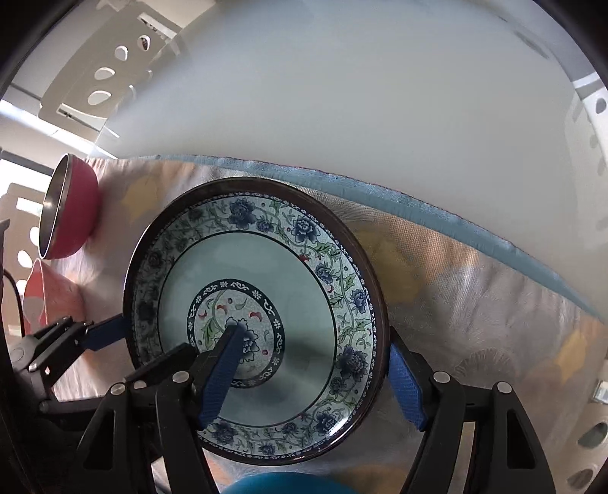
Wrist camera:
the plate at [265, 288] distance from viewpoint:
11.4 cm
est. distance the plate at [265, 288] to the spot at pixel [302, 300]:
1.9 cm
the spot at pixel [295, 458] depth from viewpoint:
9.1 cm
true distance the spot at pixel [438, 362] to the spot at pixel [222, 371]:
11.1 cm
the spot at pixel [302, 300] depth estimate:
11.1 cm
